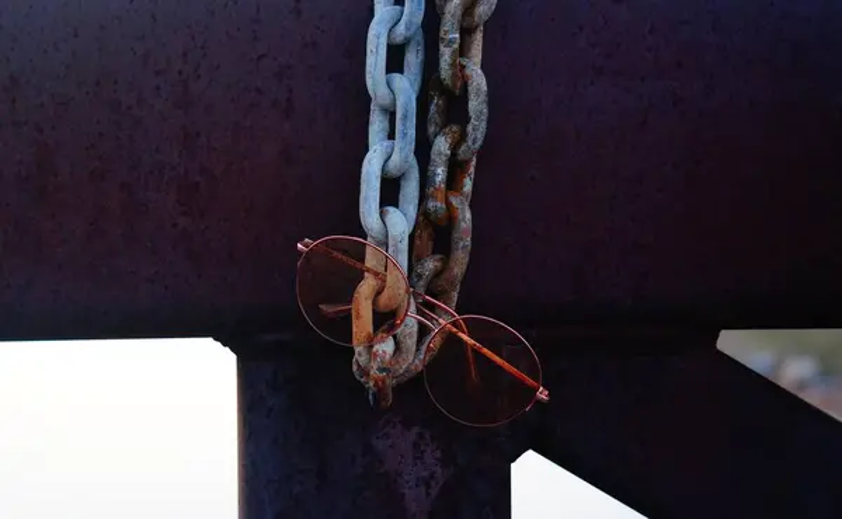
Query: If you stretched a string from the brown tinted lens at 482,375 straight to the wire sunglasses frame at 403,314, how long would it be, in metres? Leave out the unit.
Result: 0.058
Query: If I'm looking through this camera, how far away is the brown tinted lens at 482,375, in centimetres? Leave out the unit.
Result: 80.0
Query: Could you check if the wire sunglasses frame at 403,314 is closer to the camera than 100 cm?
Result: yes
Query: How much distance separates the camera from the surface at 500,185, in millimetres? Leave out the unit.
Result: 791
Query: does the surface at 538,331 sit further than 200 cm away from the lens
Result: no
